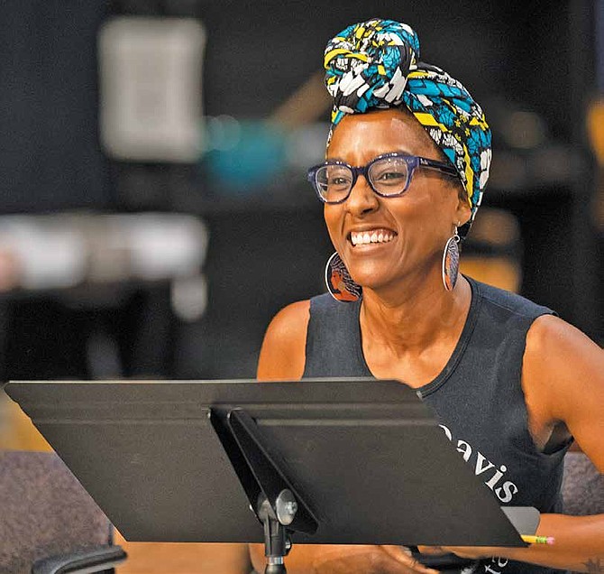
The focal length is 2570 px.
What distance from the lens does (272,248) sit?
9242mm

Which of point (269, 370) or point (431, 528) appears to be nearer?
point (431, 528)

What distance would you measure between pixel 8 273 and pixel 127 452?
518 centimetres

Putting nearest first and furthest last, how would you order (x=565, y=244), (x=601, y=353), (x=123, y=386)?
(x=123, y=386), (x=601, y=353), (x=565, y=244)

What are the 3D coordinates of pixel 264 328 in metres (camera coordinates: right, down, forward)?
(-0.14, 0.15, 9.29)

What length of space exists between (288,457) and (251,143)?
17.9 ft

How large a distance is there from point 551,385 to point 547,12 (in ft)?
15.2

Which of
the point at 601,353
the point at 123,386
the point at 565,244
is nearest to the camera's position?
the point at 123,386

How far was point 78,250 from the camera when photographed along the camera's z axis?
337 inches

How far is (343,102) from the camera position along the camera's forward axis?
12.8 ft

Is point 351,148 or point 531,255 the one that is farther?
point 531,255

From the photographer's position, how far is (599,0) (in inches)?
315

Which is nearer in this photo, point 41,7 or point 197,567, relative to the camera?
point 197,567

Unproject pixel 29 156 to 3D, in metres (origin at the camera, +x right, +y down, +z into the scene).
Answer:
(-0.93, -0.45, 8.77)

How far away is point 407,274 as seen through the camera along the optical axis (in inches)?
156

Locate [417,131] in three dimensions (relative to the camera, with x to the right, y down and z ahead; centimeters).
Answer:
(18, -24, 390)

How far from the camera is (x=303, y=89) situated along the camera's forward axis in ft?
29.8

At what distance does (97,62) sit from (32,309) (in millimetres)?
897

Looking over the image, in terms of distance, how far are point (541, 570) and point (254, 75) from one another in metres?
5.27

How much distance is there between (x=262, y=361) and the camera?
4.48 metres

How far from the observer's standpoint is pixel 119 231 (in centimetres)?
855

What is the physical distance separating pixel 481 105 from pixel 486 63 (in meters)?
0.29

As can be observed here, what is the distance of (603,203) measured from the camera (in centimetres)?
812
